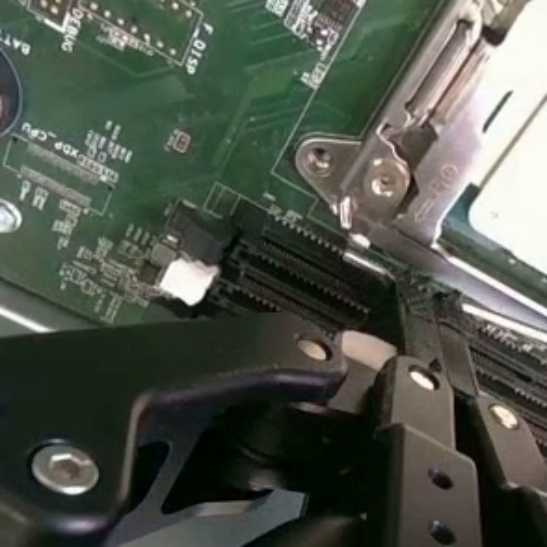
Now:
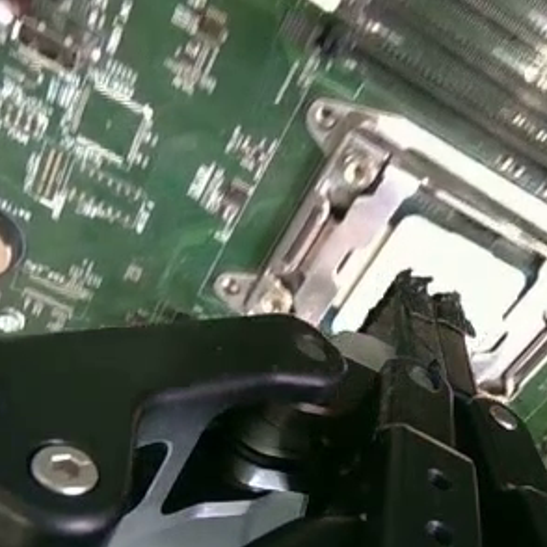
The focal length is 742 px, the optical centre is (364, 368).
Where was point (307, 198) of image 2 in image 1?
[449, 8]
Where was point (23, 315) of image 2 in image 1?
[19, 208]
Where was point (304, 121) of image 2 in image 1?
out of view
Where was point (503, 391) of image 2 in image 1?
out of view
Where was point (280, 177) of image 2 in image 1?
out of view
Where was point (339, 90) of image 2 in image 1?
out of view
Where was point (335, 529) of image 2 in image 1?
on the gripper
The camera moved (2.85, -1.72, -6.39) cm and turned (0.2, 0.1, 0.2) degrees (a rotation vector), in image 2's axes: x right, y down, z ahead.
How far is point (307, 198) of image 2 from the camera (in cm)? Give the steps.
Same point in image 1: (449, 8)
Lens distortion: small
Corrected for the turn = (449, 8) rotated by (-0.2, -0.1, -0.2) degrees = (446, 11)
Parallax in y = 11 - 198 = -187 px
Pixels from centre = 11 - 368 = -357 px
Depth = (focal length * move down - pixels from centre * move ahead) / parallax = (742 * (-1.72) - (-357) * (-6.39)) / (-187) = (-1276.24 - 2281.23) / (-187) = -3557.47 / (-187) = 19.0 cm
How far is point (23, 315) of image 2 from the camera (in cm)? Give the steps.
Same point in image 1: (19, 208)
Lens distortion: small
Corrected for the turn = (19, 208) rotated by (-0.2, -0.1, -0.2) degrees = (17, 212)
Parallax in y = 212 - 315 = -103 px
Pixels from centre = 212 - 368 = -156 px
Depth = (focal length * move down - pixels from centre * move ahead) / parallax = (742 * (-1.72) - (-156) * (-6.39)) / (-103) = (-1276.24 - 996.84) / (-103) = -2273.08 / (-103) = 22.1 cm
